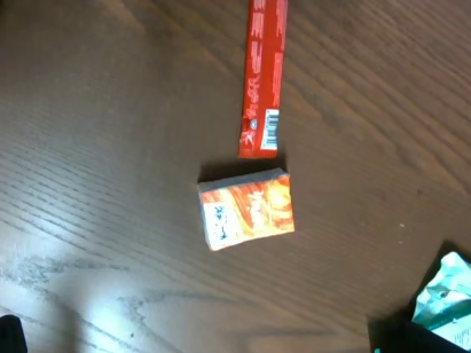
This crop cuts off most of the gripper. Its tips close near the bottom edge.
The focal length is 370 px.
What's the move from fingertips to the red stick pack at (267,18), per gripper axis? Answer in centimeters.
right 5.1 centimetres, up 7.7 centimetres and forward 24.4 centimetres
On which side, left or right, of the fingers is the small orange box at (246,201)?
right
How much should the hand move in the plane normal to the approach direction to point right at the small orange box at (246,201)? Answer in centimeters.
right 3.7 centimetres and down 5.3 centimetres
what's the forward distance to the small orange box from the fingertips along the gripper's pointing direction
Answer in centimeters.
approximately 19.5 centimetres
